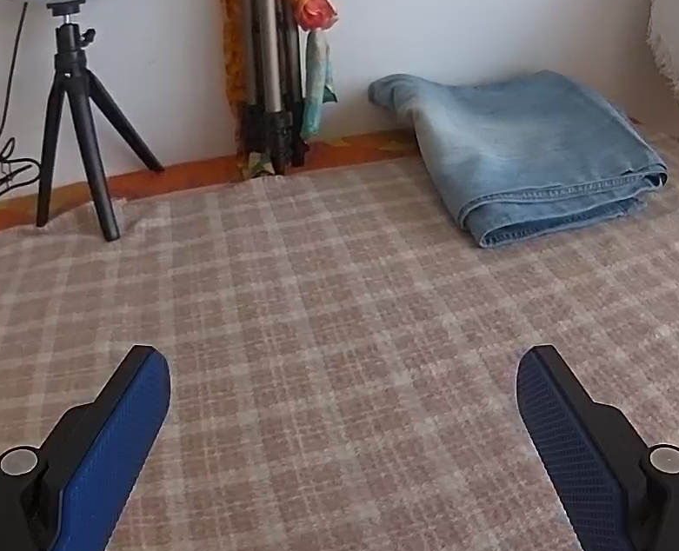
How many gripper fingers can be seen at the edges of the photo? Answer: Two gripper fingers can be seen.
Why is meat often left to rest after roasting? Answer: Resting helps the meat keep more of its juices when it is cut.
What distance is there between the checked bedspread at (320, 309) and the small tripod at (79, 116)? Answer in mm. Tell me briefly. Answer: My estimate is 280 millimeters.
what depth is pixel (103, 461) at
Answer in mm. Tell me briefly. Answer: That's 79 millimeters.
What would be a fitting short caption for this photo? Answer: Folded denim on a checked cloth
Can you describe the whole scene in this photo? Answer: A brownish-pink checked cloth covers the surface in front of a pale wall, with a folded piece of blue denim at the back right. A small black tripod stands at the back left, and a folded set of metallic legs leans near the wall beside a reddish-orange flower. Two gripper fingers with blue pads reach in from the bottom corners.
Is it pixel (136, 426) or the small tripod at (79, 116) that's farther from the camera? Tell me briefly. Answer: It would be the small tripod at (79, 116).
